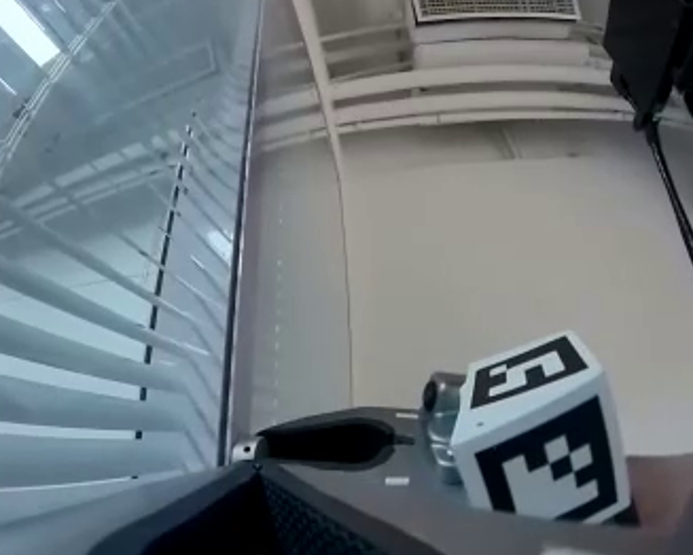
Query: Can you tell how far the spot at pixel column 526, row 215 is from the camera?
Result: 1761 millimetres
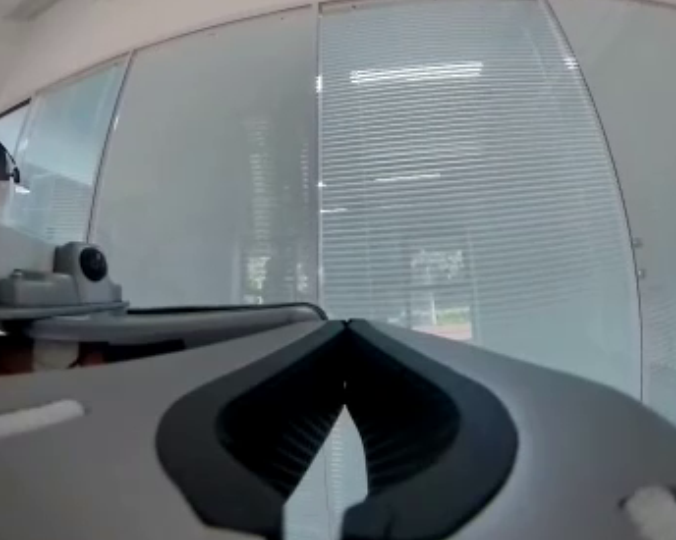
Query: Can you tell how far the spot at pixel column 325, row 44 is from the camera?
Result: 974 millimetres
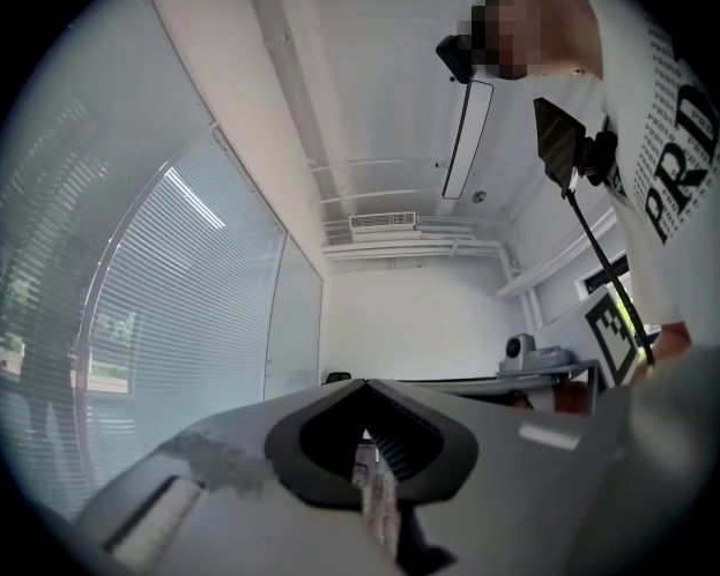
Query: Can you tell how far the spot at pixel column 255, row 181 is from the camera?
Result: 1129 millimetres
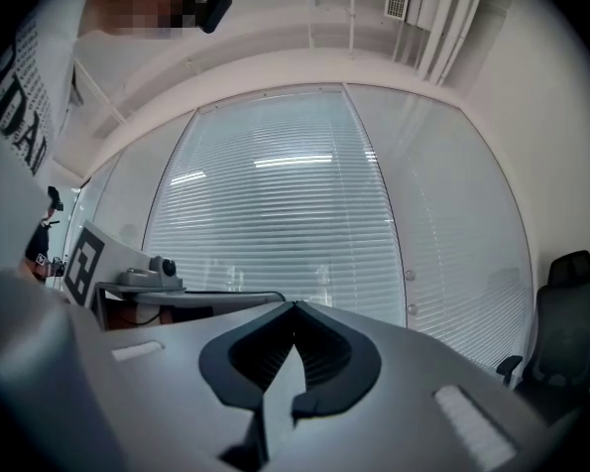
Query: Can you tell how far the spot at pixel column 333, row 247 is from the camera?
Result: 475 millimetres
